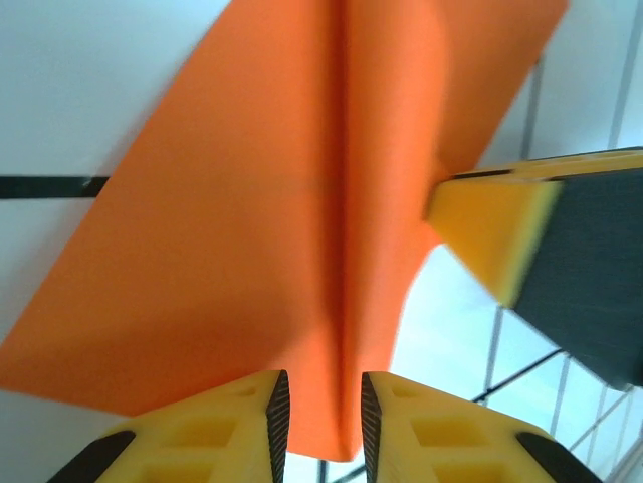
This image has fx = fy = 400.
- From the camera's point of view, which is nearer: the surface at 68,250 or the surface at 266,273? Answer in a sentence.
- Of the surface at 68,250 and the surface at 266,273, the shallower in depth is the surface at 68,250.
- Estimate, in the real 3D scene, the distance from the surface at 68,250 to the surface at 615,22. Answer in a sentence.
- As the crow flies, the surface at 68,250 to the surface at 615,22 is 247 mm.
- Is it the surface at 21,393 or the surface at 615,22 that's closer to the camera? Answer in a sentence.
- Out of the surface at 21,393 and the surface at 615,22, closest to the camera is the surface at 21,393.
- How far is the surface at 584,108 beyond the surface at 133,273 as seen from the camera? Answer in a sentence.
- The surface at 584,108 sits deeper in the scene than the surface at 133,273, by 110 mm.
- At what distance from the camera does the surface at 322,298 appear? Answer in a sentence.
- In camera coordinates, the surface at 322,298 has a depth of 111 mm.
- Say how far the surface at 266,273 is from the surface at 322,298. Answer in a sentence.
- The actual distance between the surface at 266,273 and the surface at 322,298 is close to 20 mm.
